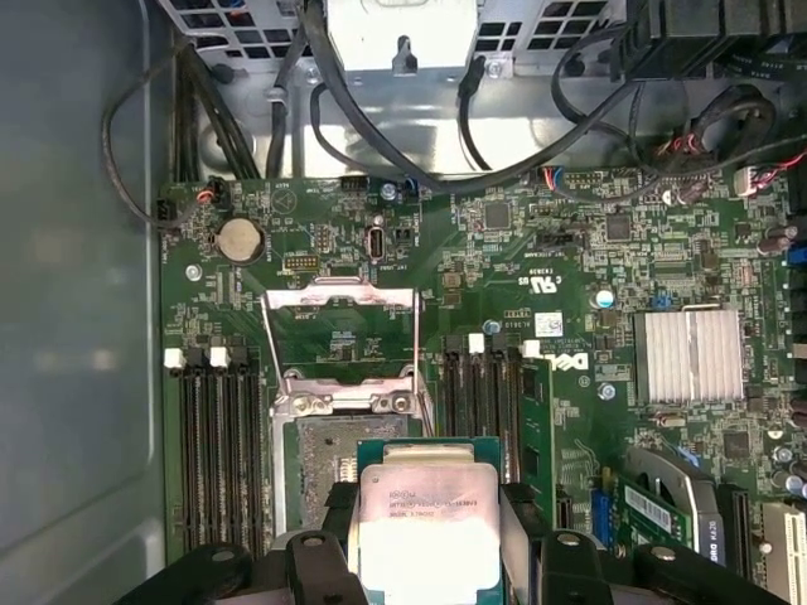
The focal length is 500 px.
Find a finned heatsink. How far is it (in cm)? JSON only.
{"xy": [687, 349], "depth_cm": 22.6}
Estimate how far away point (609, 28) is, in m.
0.228
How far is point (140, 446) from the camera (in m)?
0.221
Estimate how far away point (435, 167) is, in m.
0.254
